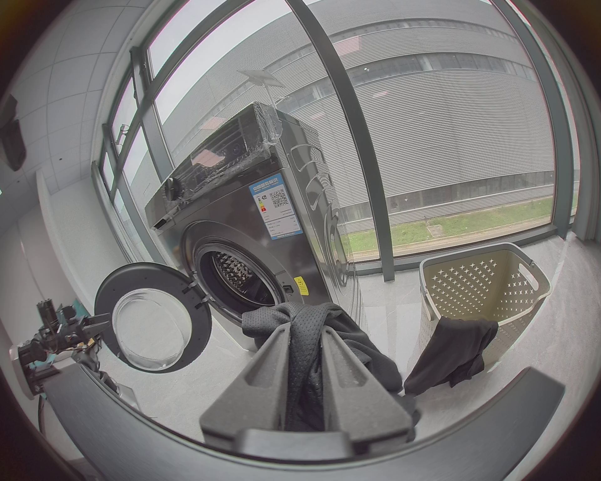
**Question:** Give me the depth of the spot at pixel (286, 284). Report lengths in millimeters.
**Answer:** 378 mm.

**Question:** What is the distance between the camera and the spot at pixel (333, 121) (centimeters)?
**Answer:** 68.5 cm.

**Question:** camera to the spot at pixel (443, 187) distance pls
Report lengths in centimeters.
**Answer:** 64.7 cm.

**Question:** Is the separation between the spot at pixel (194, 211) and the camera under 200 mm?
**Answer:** No.

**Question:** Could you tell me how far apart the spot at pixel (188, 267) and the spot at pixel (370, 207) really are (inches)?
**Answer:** 34.9 in.

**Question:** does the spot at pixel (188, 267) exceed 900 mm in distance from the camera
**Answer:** No.

